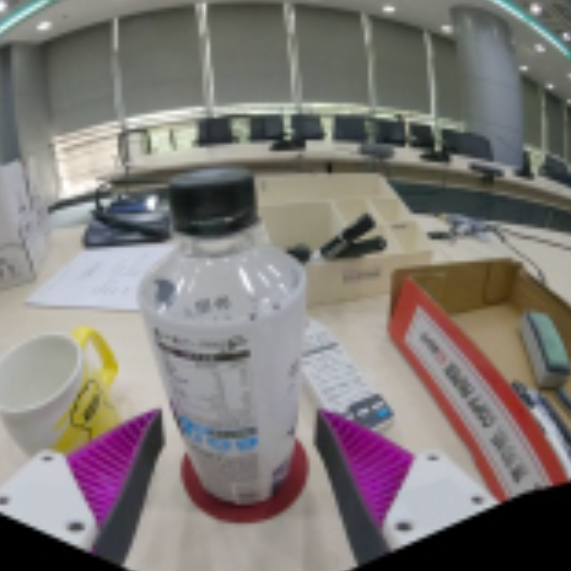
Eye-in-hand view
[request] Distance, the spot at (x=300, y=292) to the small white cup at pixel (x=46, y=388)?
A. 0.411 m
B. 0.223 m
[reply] B.
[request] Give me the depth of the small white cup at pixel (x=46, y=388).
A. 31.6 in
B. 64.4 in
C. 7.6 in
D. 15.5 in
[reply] C.
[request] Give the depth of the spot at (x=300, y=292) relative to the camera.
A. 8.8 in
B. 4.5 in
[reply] B.
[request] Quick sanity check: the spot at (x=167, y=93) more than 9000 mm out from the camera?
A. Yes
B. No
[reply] B.
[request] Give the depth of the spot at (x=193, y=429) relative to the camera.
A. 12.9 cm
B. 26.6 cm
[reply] A.
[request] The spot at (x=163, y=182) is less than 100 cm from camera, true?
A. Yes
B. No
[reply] B.
